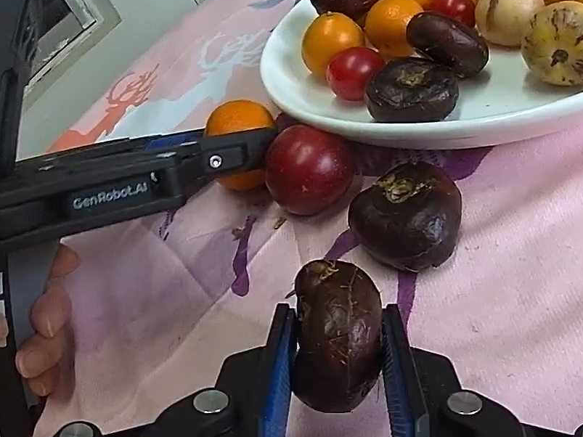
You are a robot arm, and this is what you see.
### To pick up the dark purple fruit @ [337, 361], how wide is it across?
0.8 in

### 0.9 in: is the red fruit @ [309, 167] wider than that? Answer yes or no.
yes

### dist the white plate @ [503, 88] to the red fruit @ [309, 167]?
4.0 in

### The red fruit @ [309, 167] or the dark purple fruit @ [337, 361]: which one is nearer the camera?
the dark purple fruit

